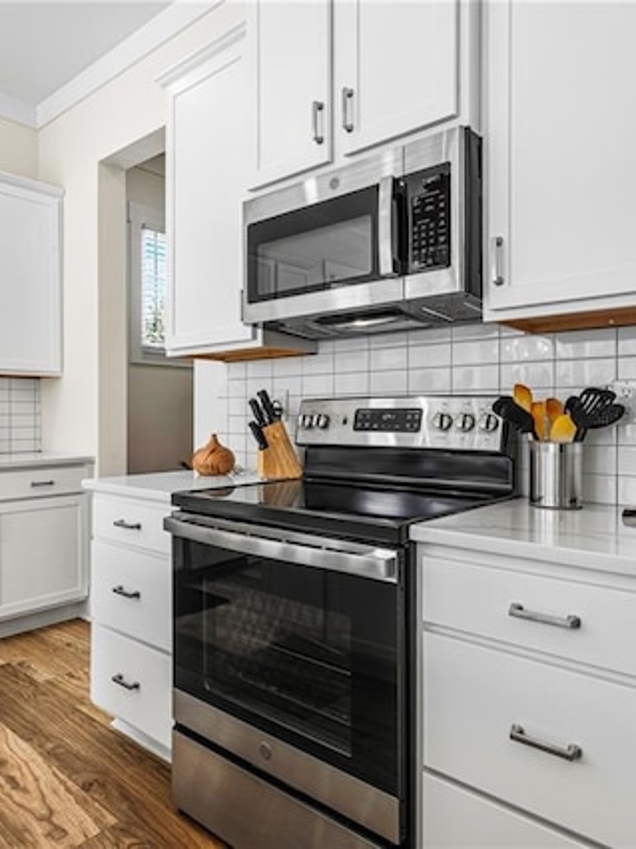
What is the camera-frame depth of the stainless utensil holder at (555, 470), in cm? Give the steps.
Edges: (555, 441), (555, 509)
True span across the line of sight ≈ 16.2 cm
Span in pixels = 509 − 441 = 68 px
Focal length ≈ 670 px
Depth = focal length × true span ÷ span in pixels = 670 × 16.2 ÷ 68 = 159.6 cm
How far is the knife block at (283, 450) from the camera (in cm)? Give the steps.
Edges: (280, 421), (280, 479)
True span across the line of sight ≈ 20.1 cm
Span in pixels = 479 − 421 = 58 px
Depth = focal length × true span ÷ span in pixels = 670 × 20.1 ÷ 58 = 232.2 cm
